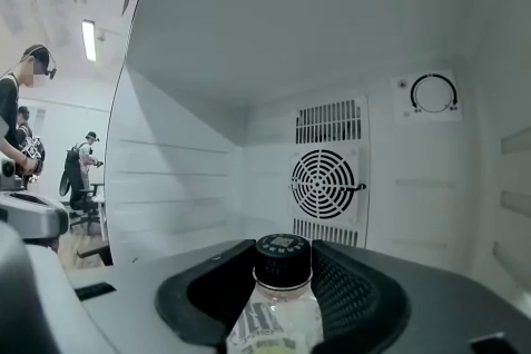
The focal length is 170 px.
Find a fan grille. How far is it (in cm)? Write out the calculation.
Location: (324, 184)
Opposite edges: (298, 160), (346, 208)
Apparent size = √((346 − 298)² + (208 − 160)²) = 68 px
True size ≈ 8.4 cm
Depth = focal length × true size / apparent size = 170 × 8.4 / 68 = 21.0 cm
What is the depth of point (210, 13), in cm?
10.6
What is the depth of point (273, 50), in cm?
15.0
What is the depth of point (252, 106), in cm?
28.6
